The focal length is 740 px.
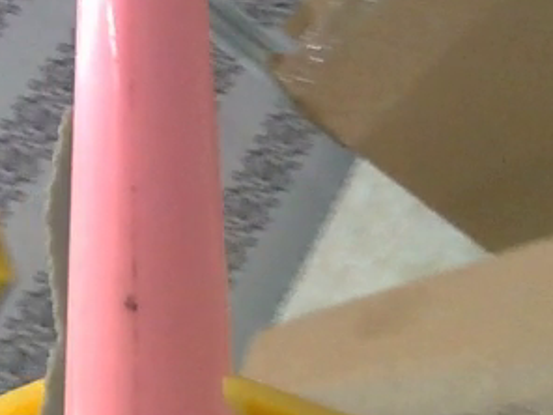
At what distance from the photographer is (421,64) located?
43.9 centimetres

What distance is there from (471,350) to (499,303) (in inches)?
0.74

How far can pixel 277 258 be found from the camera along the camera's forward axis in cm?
94.4

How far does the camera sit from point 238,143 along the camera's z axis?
3.086 ft

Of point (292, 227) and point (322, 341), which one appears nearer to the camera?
point (322, 341)

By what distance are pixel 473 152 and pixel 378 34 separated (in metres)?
0.092

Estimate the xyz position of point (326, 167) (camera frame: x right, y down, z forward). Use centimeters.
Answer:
(6.2, -5.4, 99.3)

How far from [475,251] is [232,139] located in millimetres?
406

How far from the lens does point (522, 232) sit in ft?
1.601

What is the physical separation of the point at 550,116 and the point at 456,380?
0.779ft

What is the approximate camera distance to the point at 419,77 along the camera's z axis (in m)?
0.442

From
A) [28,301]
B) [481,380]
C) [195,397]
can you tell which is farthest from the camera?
[28,301]

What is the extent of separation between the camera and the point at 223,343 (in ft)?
0.196

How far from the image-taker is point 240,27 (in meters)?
0.937

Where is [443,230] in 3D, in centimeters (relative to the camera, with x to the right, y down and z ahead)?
(14.0, 1.8, 66.9)

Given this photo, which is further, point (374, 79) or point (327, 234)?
point (327, 234)

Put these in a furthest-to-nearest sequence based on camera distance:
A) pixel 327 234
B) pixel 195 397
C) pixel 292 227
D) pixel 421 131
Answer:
pixel 292 227
pixel 327 234
pixel 421 131
pixel 195 397

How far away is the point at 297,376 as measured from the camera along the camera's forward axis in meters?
0.355

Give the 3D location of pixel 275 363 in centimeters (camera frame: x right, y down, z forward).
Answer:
(-0.2, 7.7, 38.1)

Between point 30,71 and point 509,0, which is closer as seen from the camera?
point 509,0

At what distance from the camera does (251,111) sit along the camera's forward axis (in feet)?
3.132

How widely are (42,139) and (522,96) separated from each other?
56.4cm
